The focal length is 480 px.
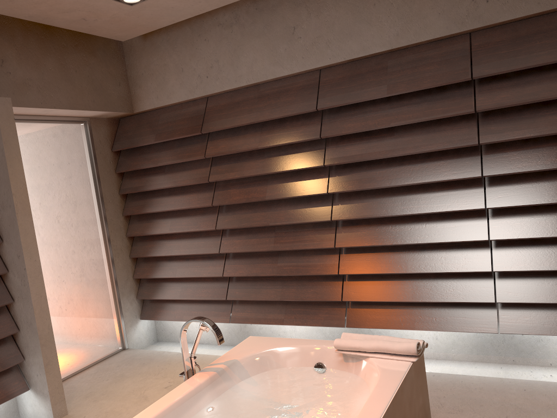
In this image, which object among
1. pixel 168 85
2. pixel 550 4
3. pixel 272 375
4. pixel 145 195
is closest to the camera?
pixel 272 375

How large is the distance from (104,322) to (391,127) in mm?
2783

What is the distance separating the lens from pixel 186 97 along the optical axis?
384cm

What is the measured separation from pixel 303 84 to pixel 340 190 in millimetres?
802

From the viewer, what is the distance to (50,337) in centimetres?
300

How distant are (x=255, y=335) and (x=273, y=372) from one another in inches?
68.4

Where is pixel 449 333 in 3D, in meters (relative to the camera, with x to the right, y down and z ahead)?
(1.14, 0.83, 3.21)

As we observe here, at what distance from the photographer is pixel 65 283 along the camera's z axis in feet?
12.2

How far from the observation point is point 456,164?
292cm

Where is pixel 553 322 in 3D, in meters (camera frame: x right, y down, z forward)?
(1.58, 0.65, 2.77)

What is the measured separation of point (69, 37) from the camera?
3619mm

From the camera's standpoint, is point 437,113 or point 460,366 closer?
point 437,113

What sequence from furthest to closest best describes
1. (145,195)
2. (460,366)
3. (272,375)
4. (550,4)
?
(145,195), (460,366), (550,4), (272,375)

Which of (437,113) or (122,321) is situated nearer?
(437,113)

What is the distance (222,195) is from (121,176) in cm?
111

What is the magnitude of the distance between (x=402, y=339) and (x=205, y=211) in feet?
7.28

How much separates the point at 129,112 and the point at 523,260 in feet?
10.4

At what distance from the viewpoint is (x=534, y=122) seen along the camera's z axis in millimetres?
2687

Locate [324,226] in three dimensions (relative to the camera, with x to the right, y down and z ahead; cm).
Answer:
(33, 13, 342)

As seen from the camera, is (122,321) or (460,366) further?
(122,321)

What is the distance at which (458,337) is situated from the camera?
10.4 ft

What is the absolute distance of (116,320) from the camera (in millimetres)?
4133

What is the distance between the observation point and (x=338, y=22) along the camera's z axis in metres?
3.18
